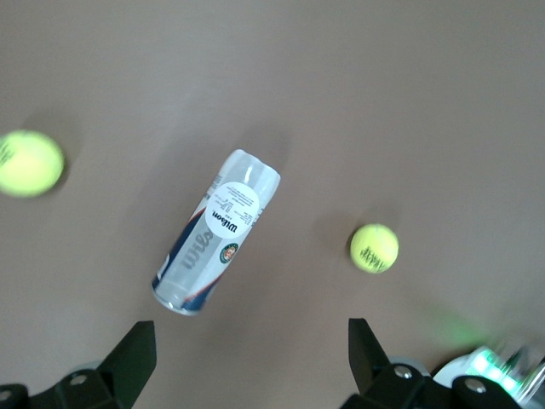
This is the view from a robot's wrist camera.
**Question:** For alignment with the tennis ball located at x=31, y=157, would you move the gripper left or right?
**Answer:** Confirmed: left.

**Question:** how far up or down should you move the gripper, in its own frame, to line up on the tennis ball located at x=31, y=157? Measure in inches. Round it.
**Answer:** Move 4in up.

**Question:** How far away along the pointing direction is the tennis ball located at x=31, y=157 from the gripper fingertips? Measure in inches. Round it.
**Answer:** Looks like 8in.

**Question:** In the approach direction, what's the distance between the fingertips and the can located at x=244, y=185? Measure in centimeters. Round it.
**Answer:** Roughly 24cm.

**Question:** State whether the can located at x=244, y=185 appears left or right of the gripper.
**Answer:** I'm going with left.

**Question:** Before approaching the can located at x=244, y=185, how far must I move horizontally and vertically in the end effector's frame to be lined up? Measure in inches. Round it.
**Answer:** It's 1in left and 2in up in the gripper's frame.

